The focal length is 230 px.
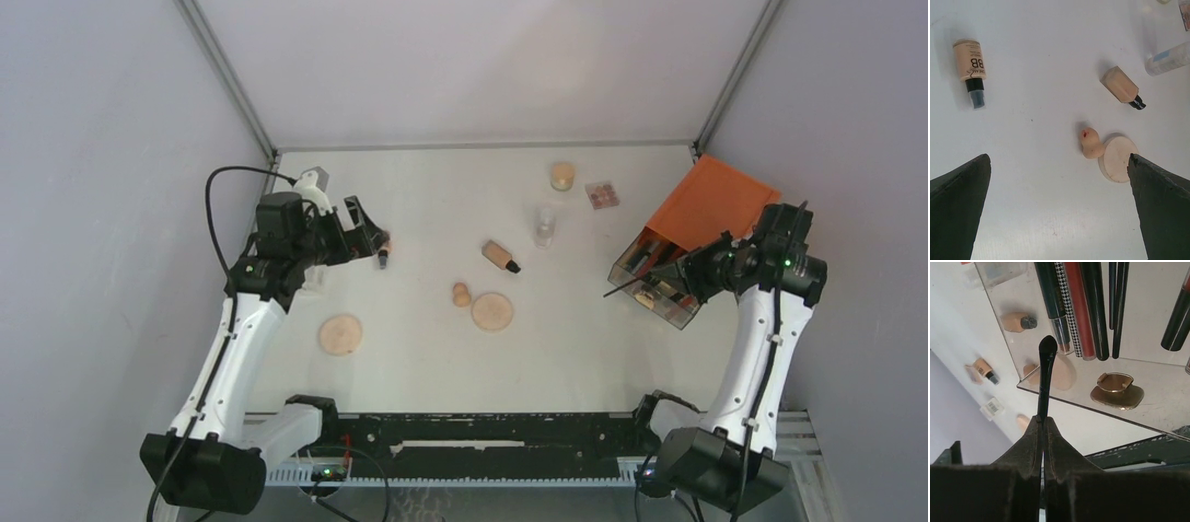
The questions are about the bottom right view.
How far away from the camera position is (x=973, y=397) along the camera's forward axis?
3.188 ft

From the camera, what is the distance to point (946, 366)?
3.122ft

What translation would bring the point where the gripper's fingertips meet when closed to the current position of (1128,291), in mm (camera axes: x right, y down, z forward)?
(103, -151, 168)

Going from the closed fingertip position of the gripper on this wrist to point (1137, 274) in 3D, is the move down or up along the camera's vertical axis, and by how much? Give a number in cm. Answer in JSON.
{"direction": "up", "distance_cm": 16.5}

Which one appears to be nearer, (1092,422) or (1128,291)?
(1128,291)

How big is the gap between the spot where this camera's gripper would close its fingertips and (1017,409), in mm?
615

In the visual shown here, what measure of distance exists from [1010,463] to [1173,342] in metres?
0.130

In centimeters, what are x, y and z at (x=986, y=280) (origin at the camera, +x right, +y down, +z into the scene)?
(-11.2, -17.0, 34.7)

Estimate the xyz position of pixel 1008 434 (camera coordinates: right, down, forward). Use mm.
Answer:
(-211, 177, 948)

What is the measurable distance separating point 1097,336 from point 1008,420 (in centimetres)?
71.5

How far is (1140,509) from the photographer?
1.22 inches

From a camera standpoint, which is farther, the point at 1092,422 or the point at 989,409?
the point at 989,409

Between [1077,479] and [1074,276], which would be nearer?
[1077,479]

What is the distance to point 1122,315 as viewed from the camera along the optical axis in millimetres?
174

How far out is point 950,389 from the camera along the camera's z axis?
996 mm

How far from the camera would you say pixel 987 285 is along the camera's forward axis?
1.176 ft

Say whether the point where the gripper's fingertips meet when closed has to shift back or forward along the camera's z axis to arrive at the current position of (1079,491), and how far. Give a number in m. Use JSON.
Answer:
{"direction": "back", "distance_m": 0.117}

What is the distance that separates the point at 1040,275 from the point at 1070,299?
0.031 m

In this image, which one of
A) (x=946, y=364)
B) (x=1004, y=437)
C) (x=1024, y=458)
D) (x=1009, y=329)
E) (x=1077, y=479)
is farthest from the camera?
(x=1004, y=437)

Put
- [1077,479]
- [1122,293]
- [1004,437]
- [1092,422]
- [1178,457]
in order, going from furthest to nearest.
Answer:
[1004,437] → [1092,422] → [1178,457] → [1122,293] → [1077,479]

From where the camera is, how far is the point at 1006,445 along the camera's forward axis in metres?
1.022

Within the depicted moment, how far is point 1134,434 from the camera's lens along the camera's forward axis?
472 mm

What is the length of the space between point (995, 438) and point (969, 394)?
23.2 cm

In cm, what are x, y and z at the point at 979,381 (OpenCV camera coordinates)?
(-28.7, -3.8, 81.4)

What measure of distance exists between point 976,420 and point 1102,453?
0.632 m

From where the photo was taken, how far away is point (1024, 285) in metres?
0.428
